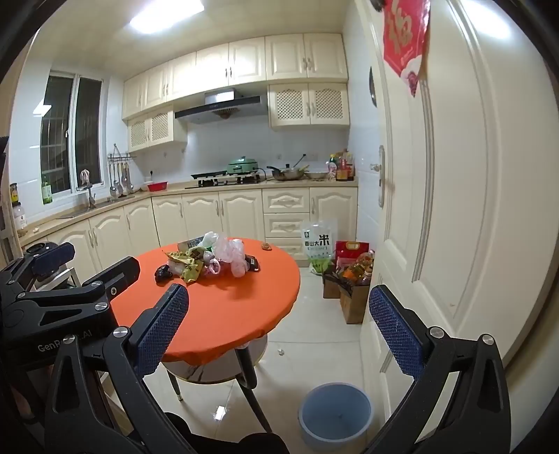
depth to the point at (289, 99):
182 cm
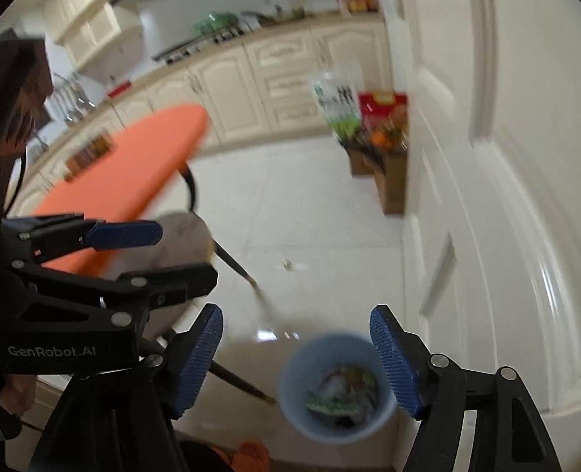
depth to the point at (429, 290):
44 cm
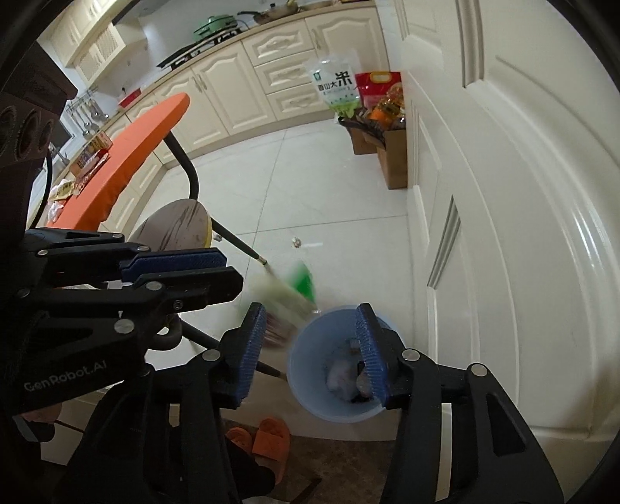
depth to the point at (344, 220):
96 cm
